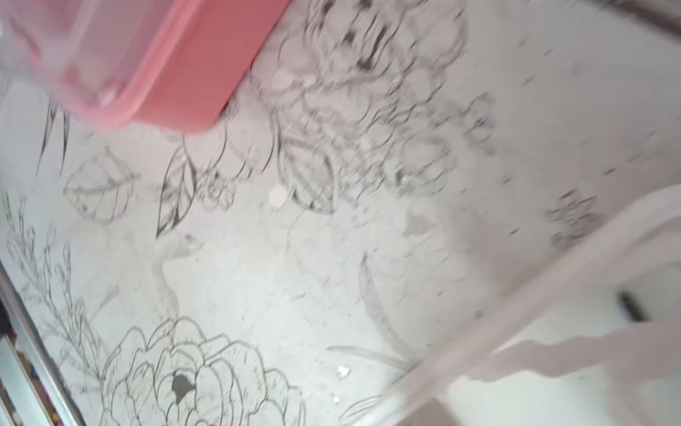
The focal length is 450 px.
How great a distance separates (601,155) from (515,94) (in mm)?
42

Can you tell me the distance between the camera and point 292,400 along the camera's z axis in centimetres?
22.9

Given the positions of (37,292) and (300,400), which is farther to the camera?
(37,292)

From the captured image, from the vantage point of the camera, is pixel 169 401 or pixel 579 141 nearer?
pixel 579 141

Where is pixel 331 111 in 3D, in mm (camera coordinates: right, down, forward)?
(-6, -48, 230)

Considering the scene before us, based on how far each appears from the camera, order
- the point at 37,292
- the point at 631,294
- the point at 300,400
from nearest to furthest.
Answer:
the point at 631,294, the point at 300,400, the point at 37,292

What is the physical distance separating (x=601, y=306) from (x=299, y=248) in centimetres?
13.4

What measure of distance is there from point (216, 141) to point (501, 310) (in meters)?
0.165

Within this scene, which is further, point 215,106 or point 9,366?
point 9,366

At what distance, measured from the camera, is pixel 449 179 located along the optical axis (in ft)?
0.705

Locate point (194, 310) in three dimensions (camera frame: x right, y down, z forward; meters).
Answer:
(-0.084, 0.052, 0.246)

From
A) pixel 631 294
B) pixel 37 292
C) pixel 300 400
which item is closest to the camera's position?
pixel 631 294

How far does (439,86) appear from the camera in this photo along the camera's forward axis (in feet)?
0.713

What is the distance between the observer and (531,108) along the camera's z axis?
208mm

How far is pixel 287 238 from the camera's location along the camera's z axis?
233 millimetres

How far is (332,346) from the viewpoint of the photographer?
8.87 inches

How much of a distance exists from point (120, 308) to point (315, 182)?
0.464ft

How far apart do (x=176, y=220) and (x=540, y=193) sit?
0.612 ft

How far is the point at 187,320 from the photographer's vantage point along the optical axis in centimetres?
24.7

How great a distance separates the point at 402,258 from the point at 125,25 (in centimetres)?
14.9

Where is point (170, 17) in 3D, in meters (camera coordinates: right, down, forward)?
(-0.062, -0.065, 0.156)

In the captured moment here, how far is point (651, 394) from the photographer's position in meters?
0.193

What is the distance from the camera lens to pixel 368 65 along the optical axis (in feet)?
0.741
